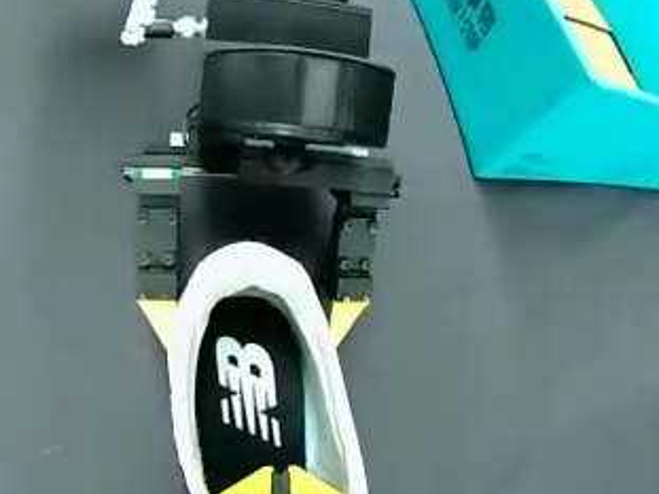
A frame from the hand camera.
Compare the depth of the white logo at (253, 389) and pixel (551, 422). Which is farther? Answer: Pixel (551, 422), by depth.
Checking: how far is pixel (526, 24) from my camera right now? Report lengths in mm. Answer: It's 235 millimetres away.
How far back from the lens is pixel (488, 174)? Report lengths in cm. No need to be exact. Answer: Maybe 32 centimetres.
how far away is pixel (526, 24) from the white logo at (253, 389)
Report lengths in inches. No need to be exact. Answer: Looks like 11 inches.
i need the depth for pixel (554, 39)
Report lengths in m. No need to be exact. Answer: Its depth is about 0.21 metres.
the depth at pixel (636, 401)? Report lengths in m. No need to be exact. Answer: Roughly 0.30 metres.
